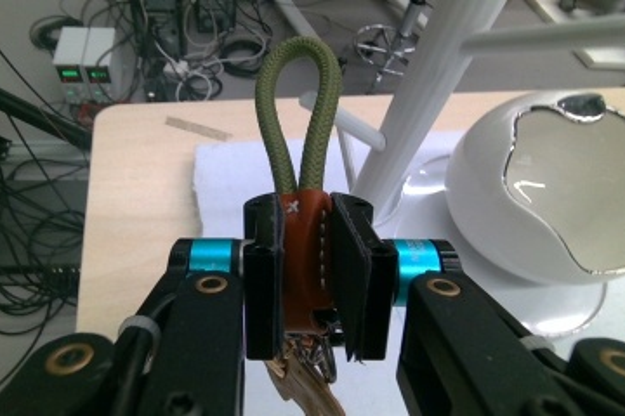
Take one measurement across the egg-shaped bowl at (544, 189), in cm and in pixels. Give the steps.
True span ≈ 12.2 cm
Opposite edges: (540, 92), (540, 281)
Apparent span = 281 - 92 = 189 px
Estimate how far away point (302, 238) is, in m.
0.097
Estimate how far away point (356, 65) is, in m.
1.529
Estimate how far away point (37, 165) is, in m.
1.048
